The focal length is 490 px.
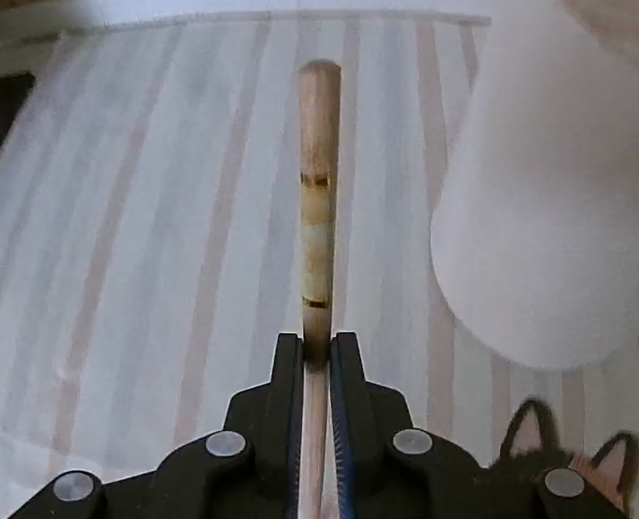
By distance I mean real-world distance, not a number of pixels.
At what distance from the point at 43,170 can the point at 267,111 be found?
18.6 centimetres

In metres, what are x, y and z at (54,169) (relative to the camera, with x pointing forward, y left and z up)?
(0.344, 0.210, 0.068)

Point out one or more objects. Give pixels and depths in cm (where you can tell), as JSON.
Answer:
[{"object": "white holder", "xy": [629, 172], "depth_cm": 11.8}, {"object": "striped mat", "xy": [149, 236], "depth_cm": 31.4}, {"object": "thick chopstick", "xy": [319, 188]}]

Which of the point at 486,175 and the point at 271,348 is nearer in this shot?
the point at 486,175

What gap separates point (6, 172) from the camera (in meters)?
0.346

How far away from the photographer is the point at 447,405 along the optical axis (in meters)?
0.260

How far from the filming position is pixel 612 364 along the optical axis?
0.260 meters

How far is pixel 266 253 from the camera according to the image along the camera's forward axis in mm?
305

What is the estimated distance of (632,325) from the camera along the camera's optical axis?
20.0cm

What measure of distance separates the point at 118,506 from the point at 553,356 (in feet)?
0.778

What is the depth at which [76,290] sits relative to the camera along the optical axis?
11.82 inches

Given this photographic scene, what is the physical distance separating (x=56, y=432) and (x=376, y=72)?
0.345 m

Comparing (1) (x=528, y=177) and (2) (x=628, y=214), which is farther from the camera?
(1) (x=528, y=177)

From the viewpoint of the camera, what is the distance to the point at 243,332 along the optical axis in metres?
0.285

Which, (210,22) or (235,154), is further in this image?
(210,22)

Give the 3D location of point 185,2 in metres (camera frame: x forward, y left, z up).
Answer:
(0.390, 0.122, 0.232)

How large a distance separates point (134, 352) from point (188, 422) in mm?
55

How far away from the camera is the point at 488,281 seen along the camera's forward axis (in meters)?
0.223
